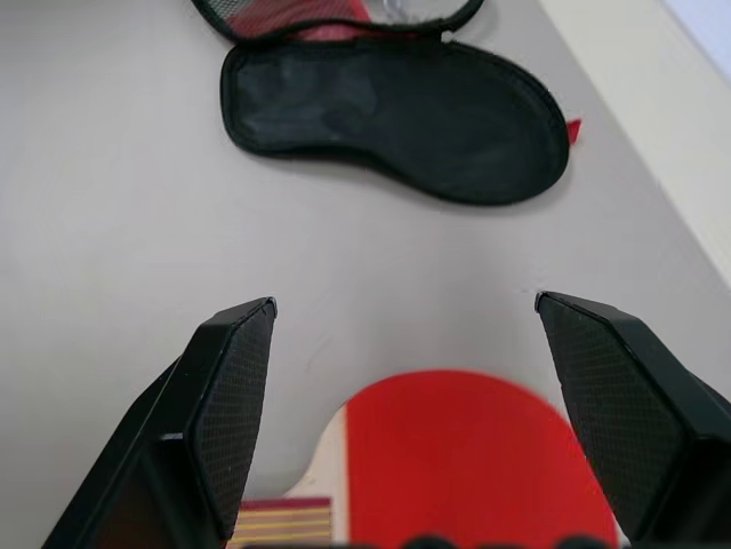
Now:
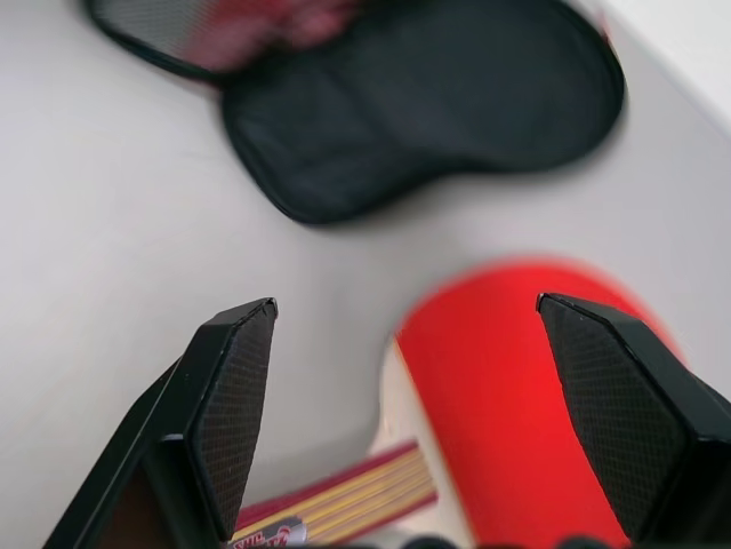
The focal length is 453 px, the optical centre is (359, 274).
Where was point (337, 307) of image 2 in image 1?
[307, 359]
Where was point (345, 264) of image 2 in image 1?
[327, 326]
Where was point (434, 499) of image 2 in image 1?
out of view
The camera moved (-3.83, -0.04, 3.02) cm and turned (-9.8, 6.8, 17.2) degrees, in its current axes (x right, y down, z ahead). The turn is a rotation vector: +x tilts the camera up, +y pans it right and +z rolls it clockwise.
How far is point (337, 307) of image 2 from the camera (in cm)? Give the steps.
In image 1: (307, 359)
Lens distortion: small
Corrected for the turn = (307, 359) rotated by (9.8, -6.8, -17.2) degrees = (270, 302)
Parallax in x = 270 - 337 = -67 px
Pixels from centre = 270 - 359 = -89 px
Depth = (focal length * move right - pixels from centre * move ahead) / parallax = (453 * (-3.83) - (-89) * 3.02) / (-67) = (-1734.99 - (-268.78)) / (-67) = -1466.21 / (-67) = 21.9 cm
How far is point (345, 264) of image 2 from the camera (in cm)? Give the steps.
In image 1: (327, 326)
Lens distortion: small
Corrected for the turn = (327, 326) rotated by (9.8, -6.8, -17.2) degrees = (279, 265)
Parallax in x = 279 - 345 = -66 px
Pixels from centre = 279 - 359 = -80 px
Depth = (focal length * move right - pixels from centre * move ahead) / parallax = (453 * (-3.83) - (-80) * 3.02) / (-66) = (-1734.99 - (-241.6)) / (-66) = -1493.39 / (-66) = 22.6 cm
